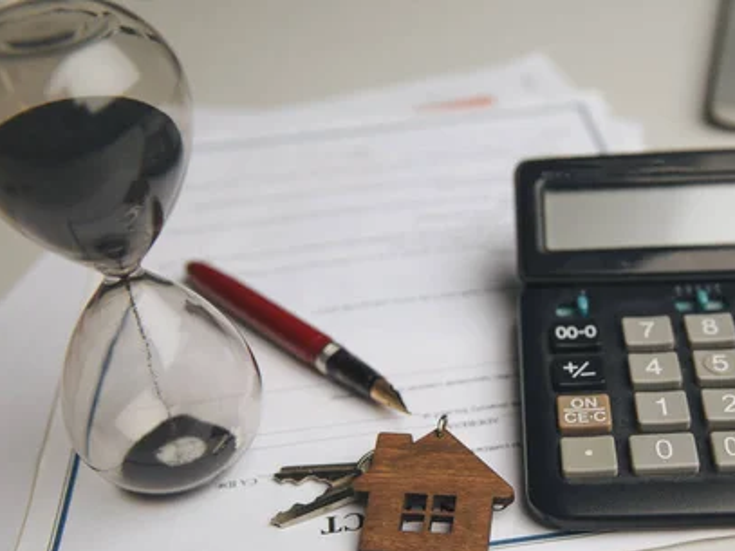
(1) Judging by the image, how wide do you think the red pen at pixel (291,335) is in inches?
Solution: 0.4 inches
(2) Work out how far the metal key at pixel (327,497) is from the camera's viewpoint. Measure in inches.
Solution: 15.2 inches
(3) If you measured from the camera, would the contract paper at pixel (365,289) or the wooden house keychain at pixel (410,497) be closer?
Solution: the wooden house keychain
